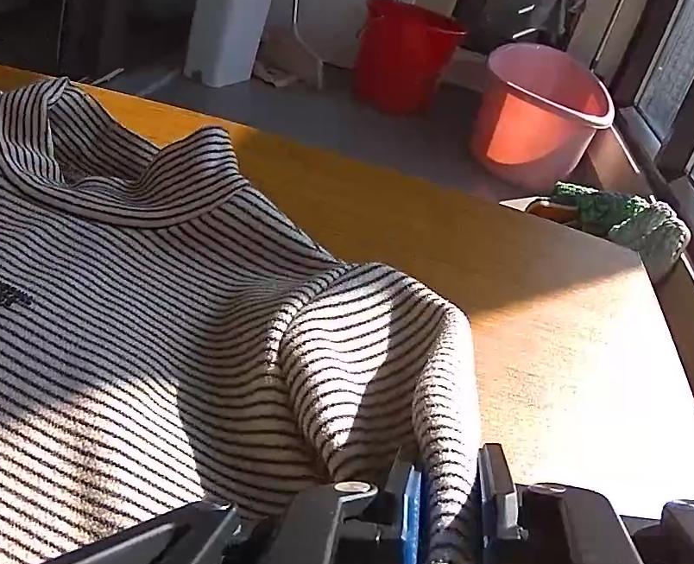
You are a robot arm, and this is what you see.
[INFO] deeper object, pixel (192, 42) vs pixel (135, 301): pixel (192, 42)
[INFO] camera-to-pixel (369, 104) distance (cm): 202.9
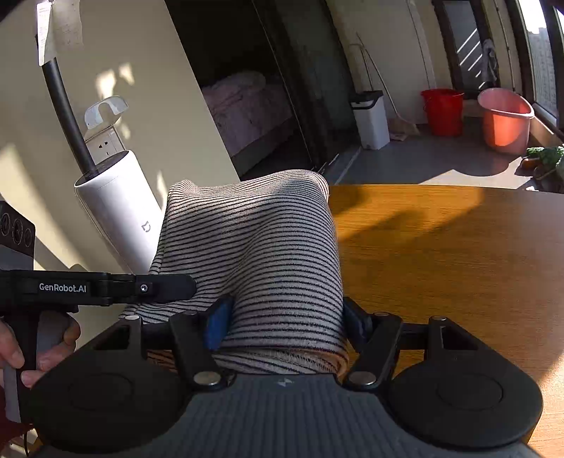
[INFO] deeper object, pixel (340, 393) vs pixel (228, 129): pixel (228, 129)
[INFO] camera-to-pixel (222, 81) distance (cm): 152.4
